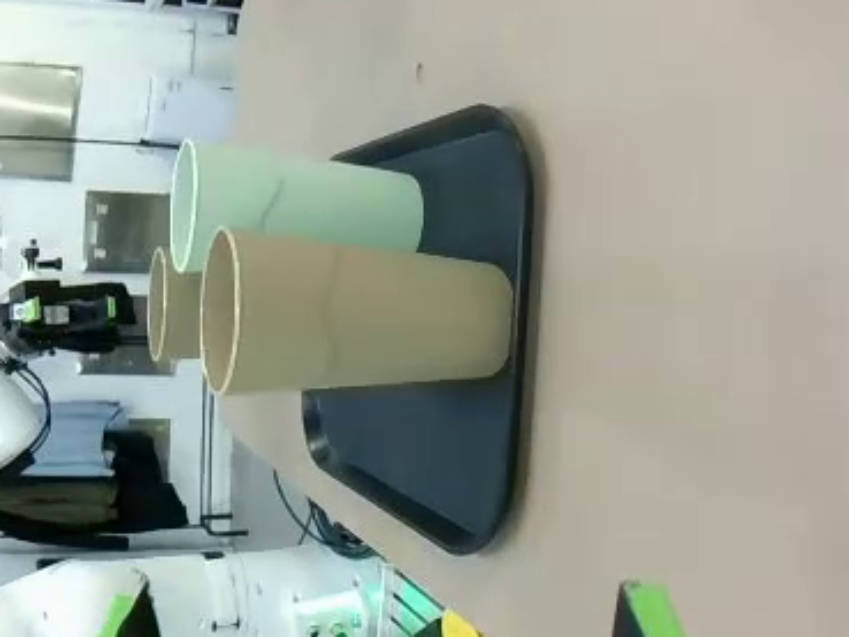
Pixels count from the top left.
What's the biggest dimension of the tan cup at 302,313?
Options: 11.8 cm | 23.9 cm | 16.8 cm

16.8 cm

Looking at the picture, what's the actual width of the tan cup at 302,313?
Options: 28.4 cm | 7.0 cm | 14.1 cm | 57.5 cm

7.0 cm

Say which is nearer to the lens: the tan cup at 302,313 or the mint cup at 224,187.
Options: the mint cup | the tan cup

the tan cup

